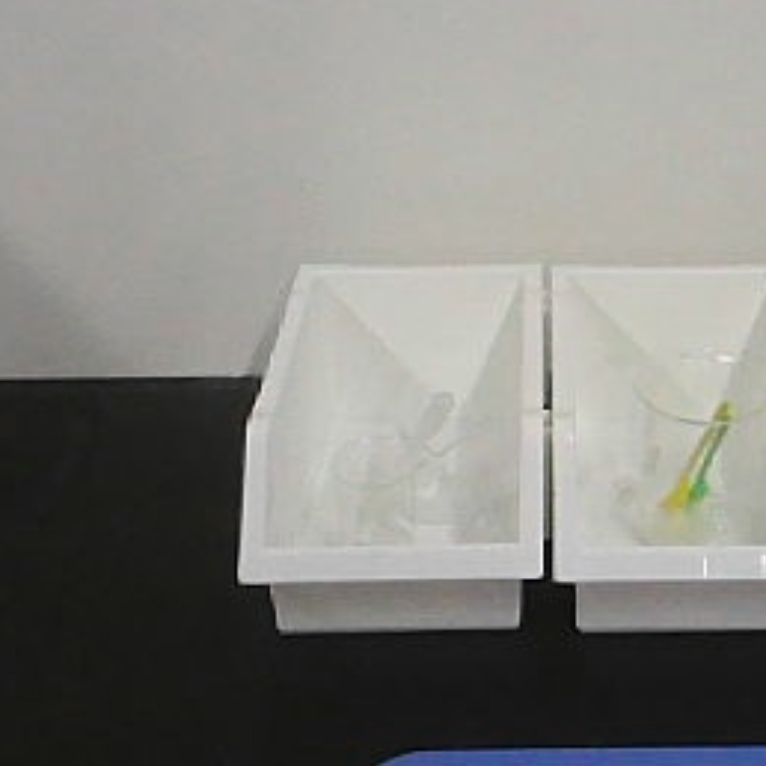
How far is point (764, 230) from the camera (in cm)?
98.5
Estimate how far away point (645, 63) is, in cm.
93.7
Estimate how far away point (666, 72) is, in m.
0.94
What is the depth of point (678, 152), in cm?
96.1
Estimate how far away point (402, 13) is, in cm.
91.8
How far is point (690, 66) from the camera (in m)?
0.94
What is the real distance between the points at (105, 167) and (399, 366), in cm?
23.3
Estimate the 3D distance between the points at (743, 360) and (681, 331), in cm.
4.6
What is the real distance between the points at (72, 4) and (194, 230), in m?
0.16
